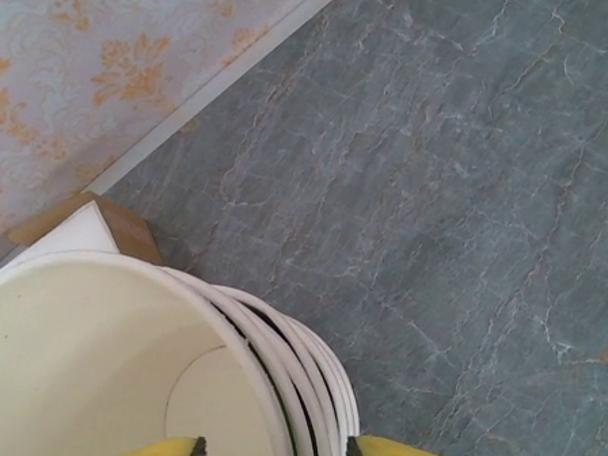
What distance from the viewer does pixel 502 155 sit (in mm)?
301

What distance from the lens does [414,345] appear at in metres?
0.28

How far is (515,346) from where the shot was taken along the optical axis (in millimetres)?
274

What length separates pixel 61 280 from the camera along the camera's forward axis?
113 millimetres

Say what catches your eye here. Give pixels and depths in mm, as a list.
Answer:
- brown card box (126, 223): 310 mm

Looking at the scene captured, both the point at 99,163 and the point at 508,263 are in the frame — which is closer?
the point at 508,263

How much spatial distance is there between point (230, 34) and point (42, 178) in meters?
0.16

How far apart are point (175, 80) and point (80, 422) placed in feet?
0.86

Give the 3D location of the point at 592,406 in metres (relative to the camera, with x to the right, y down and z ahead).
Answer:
(0.140, 0.087, 0.259)

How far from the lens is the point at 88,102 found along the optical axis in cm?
32.5

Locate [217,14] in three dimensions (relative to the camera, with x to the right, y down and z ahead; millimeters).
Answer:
(-55, -134, 339)

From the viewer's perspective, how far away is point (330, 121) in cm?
32.9

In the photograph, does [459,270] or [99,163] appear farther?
[99,163]

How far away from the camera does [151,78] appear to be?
342mm

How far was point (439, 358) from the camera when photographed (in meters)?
0.28

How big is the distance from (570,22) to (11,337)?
323 mm

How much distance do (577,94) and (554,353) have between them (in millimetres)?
141

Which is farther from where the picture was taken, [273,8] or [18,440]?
[273,8]
